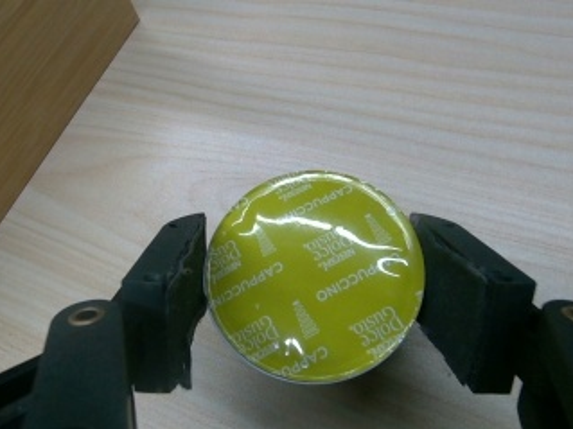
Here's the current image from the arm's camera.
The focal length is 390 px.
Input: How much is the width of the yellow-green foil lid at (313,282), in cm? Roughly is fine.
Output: about 4cm
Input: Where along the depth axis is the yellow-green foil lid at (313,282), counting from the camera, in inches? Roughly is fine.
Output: about 3in
